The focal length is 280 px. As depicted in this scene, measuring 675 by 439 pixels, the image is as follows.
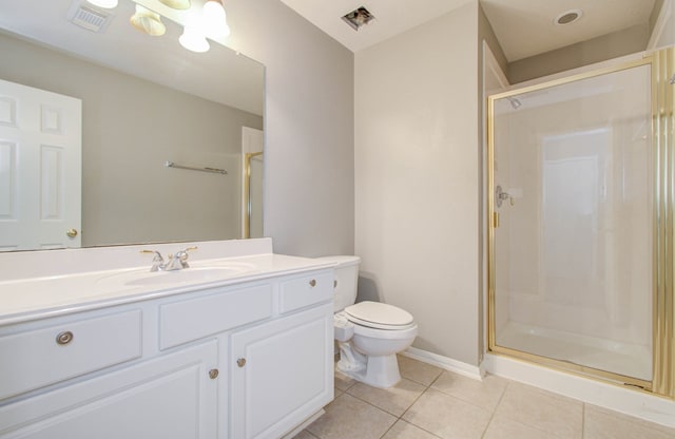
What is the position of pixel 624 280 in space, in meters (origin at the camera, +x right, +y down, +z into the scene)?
(1.98, 0.42, 1.96)

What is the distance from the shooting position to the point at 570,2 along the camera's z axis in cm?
187

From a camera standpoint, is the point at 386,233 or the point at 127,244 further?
the point at 386,233

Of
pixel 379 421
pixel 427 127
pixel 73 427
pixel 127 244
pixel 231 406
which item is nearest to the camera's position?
pixel 73 427

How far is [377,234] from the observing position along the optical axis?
2.31 m

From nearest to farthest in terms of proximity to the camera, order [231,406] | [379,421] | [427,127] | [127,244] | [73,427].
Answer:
[73,427]
[231,406]
[127,244]
[379,421]
[427,127]

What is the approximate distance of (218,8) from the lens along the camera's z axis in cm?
137

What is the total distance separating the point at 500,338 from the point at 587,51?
2.39 m

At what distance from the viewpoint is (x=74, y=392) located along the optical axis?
2.23 feet

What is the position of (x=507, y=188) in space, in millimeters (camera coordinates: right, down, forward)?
(1323, -242, 2209)

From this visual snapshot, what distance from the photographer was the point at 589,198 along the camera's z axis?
2113 millimetres

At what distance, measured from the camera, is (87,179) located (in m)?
1.12

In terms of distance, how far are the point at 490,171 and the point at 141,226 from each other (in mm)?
2067

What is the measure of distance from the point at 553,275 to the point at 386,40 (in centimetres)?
229

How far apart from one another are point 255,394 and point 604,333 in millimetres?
2344

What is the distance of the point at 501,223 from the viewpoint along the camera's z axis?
210 centimetres

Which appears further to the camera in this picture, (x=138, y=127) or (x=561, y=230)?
(x=561, y=230)

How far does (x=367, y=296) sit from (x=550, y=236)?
155 centimetres

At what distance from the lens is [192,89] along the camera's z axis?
56.7 inches

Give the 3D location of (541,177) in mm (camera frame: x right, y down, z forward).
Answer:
(1671, -341, 2328)

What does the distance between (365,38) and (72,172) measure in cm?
208

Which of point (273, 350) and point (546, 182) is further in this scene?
point (546, 182)

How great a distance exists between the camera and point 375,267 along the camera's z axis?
91.0 inches
